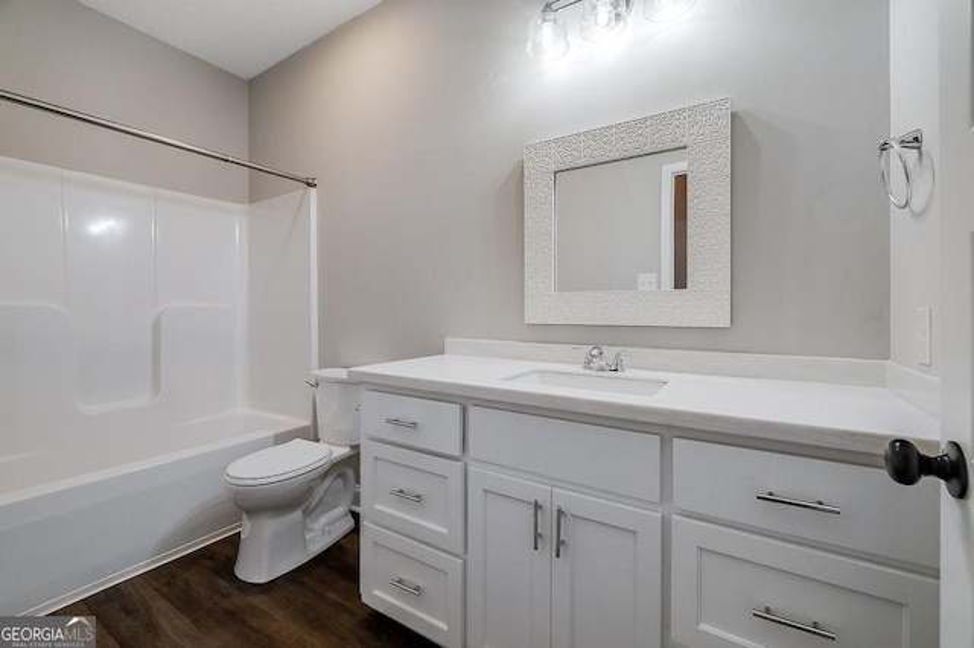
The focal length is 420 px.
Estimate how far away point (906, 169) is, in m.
0.964
